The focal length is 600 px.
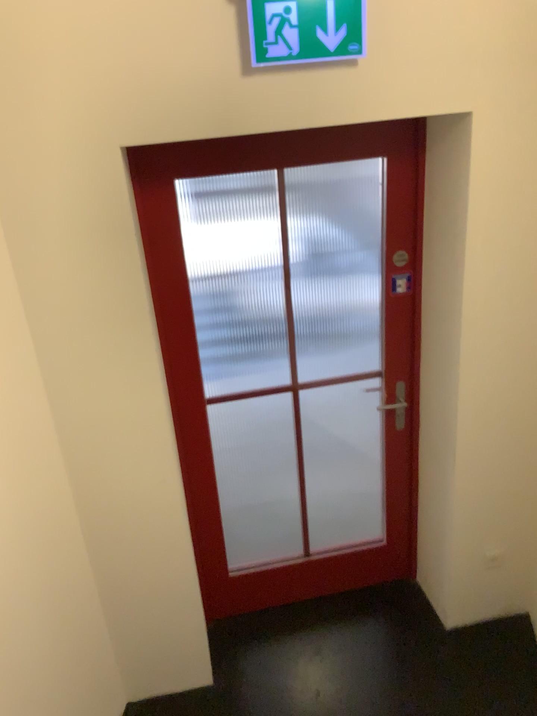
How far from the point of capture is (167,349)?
2.23m

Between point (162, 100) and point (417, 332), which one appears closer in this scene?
point (162, 100)

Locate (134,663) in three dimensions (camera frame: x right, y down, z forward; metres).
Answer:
(-0.53, 1.20, 2.36)

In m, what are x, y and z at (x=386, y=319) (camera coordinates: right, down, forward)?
(0.46, -0.15, 2.37)

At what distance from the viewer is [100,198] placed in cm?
168

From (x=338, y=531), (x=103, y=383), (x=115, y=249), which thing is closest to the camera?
(x=115, y=249)

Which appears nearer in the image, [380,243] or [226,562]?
[380,243]

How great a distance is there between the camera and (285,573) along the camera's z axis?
2.79 m

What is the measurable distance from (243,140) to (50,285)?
786 mm

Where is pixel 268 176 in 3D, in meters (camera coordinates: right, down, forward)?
(0.00, -0.62, 2.08)

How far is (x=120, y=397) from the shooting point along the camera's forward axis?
6.30 feet

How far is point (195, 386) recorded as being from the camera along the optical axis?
7.75 feet

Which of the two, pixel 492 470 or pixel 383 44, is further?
pixel 492 470

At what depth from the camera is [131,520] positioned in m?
2.11

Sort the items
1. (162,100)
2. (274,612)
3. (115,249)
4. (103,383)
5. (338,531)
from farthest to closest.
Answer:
(338,531)
(274,612)
(103,383)
(115,249)
(162,100)

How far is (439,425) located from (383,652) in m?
1.03

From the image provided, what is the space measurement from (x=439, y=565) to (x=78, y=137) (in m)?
2.13

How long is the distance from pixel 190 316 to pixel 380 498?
1.77 m

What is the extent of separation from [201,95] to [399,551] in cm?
219

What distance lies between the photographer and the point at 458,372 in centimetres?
214

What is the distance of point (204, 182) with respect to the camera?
6.71 feet

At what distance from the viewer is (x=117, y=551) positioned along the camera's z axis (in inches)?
84.6

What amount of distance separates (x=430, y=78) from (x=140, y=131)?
84 centimetres
